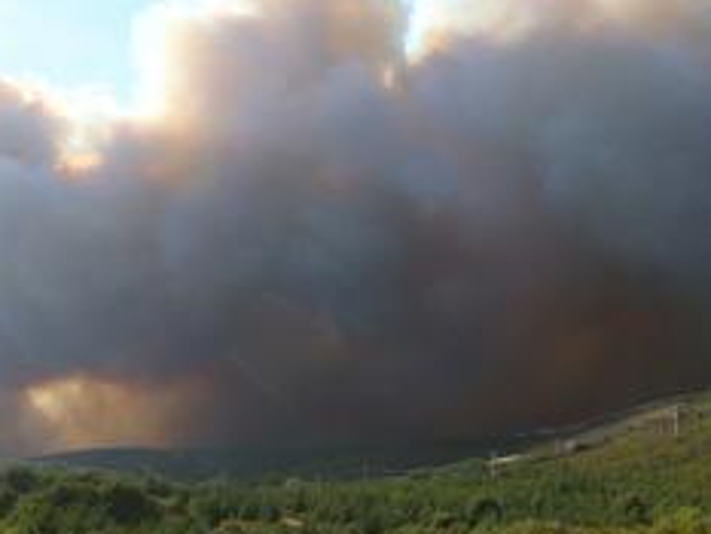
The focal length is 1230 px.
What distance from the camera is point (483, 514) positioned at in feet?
240

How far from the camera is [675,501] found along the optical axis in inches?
2677

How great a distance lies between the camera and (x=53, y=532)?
210 ft

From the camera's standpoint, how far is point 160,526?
75.2 meters

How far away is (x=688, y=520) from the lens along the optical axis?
129 feet
